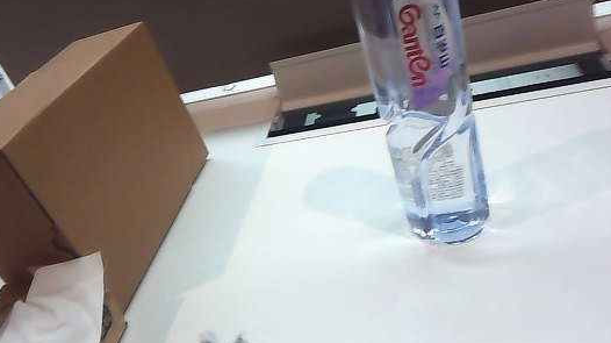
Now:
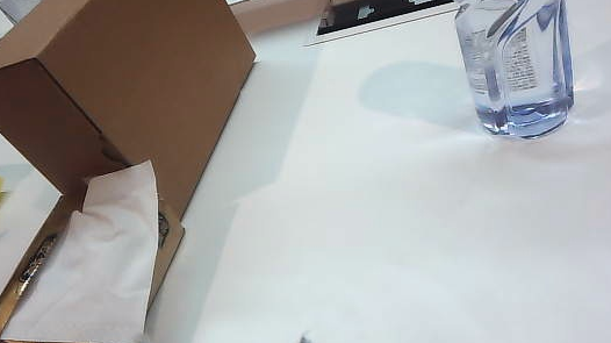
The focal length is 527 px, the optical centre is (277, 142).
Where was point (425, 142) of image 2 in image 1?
[362, 243]
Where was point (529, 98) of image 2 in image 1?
[450, 207]
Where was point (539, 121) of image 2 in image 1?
[461, 228]
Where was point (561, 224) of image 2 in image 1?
[479, 325]
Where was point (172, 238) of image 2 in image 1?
[114, 332]
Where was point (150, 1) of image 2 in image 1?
[113, 101]
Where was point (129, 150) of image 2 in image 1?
[80, 241]
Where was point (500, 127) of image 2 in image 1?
[426, 232]
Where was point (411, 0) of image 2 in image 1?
[353, 110]
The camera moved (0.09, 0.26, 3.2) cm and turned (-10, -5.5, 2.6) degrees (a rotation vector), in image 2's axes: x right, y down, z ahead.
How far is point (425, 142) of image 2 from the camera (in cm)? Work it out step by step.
Match in image 1: (362, 243)
Lens distortion: small
With the camera's turn undone = (362, 243) rotated by (10, 5.5, -2.6) degrees = (415, 146)
Shift in x = 415 − 425 = -10 px
Pixels from centre = 415 − 277 = 138 px
Depth = (focal length × move right − pixels from centre × move ahead) ÷ shift = (527 × 0.09 − 138 × 3.2) ÷ (-10) = (47.43 − 441.6) ÷ (-10) = -394.17 ÷ (-10) = 39.4 cm
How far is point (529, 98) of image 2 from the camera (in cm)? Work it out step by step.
Match in image 1: (450, 207)
Lens distortion: small
With the camera's turn undone = (450, 207) rotated by (10, 5.5, -2.6) degrees = (508, 106)
Shift in x = 508 − 529 = -21 px
Pixels from centre = 508 − 277 = 231 px
Depth = (focal length × move right − pixels from centre × move ahead) ÷ shift = (527 × 0.09 − 231 × 3.2) ÷ (-21) = (47.43 − 739.2) ÷ (-21) = -691.77 ÷ (-21) = 32.9 cm
